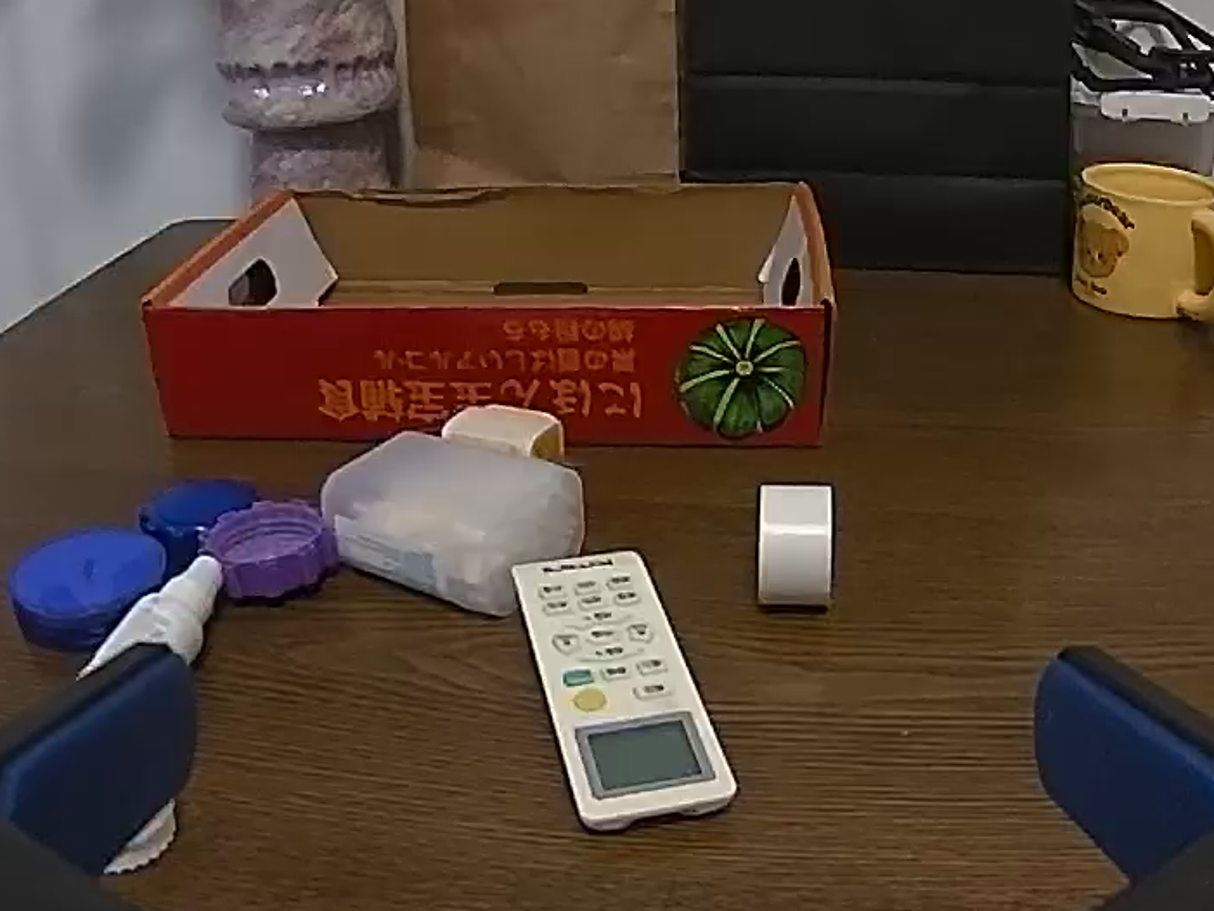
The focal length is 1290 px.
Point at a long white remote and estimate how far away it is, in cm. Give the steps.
Pixel: (620, 688)
Opposite edges: (548, 709), (690, 668)
Apparent size = √((690 − 548)² + (709 − 668)²) = 148 px
True size ≈ 4.8 cm
Depth = focal length × true size ÷ apparent size = 1290 × 4.8 ÷ 148 = 41.8 cm
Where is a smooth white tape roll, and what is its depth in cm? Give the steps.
Pixel: (794, 542)
Opposite edges: (795, 485), (795, 610)
Apparent size = 610 − 485 = 125 px
True size ≈ 4.5 cm
Depth = focal length × true size ÷ apparent size = 1290 × 4.5 ÷ 125 = 46.4 cm
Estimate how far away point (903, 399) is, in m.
0.643
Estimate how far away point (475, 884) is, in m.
0.338
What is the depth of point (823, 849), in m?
0.347
